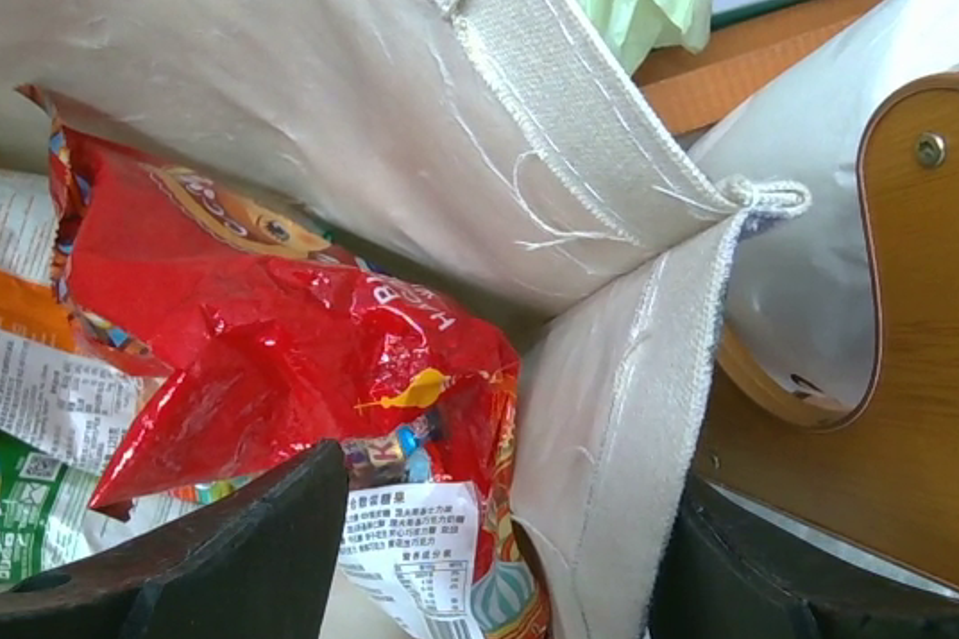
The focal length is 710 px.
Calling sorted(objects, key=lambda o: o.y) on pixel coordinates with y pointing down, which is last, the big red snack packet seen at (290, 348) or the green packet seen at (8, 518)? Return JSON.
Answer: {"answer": "the green packet"}
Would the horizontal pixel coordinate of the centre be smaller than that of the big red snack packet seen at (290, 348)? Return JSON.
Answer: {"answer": "no"}
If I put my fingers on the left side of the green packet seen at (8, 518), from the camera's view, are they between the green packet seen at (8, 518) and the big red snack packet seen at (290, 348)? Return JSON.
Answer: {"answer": "no"}
